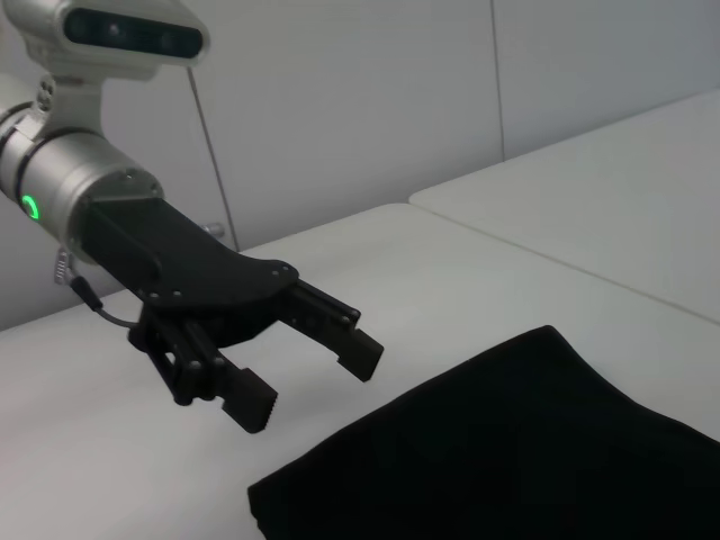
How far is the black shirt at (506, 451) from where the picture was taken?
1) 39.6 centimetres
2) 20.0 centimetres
1) 39.6 centimetres
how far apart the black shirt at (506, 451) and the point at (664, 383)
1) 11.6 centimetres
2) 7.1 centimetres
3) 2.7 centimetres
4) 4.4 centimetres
1) 11.6 centimetres
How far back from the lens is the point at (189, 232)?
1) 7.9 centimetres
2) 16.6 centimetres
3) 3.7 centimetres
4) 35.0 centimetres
4) 35.0 centimetres
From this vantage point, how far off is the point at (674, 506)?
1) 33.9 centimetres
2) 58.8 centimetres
1) 33.9 centimetres
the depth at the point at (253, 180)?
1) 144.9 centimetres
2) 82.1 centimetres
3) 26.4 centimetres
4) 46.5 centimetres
2) 82.1 centimetres
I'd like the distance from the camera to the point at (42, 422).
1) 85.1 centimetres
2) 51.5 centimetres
2) 51.5 centimetres
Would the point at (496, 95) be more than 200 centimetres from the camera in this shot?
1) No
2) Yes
1) No
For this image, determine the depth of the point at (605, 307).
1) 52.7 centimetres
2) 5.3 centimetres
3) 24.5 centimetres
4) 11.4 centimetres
1) 52.7 centimetres
